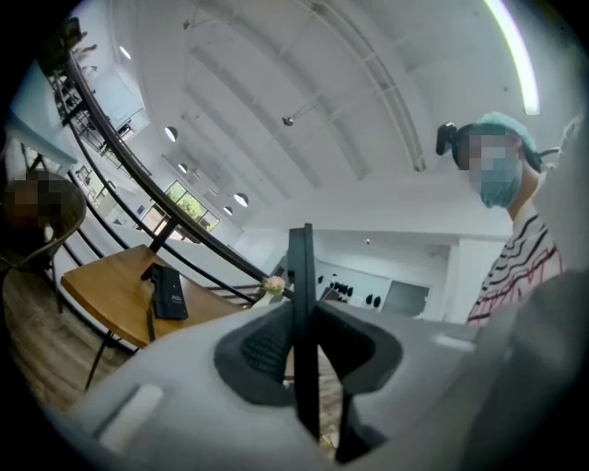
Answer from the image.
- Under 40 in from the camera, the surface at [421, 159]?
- no
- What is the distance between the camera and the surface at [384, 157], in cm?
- Somewhere near 236 cm.
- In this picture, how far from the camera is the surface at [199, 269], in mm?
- 837 mm or so.
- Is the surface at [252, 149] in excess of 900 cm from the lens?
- no
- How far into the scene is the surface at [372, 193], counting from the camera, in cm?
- Close to 231 cm.
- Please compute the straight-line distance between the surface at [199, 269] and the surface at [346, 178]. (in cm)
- Best guess: 349 cm.
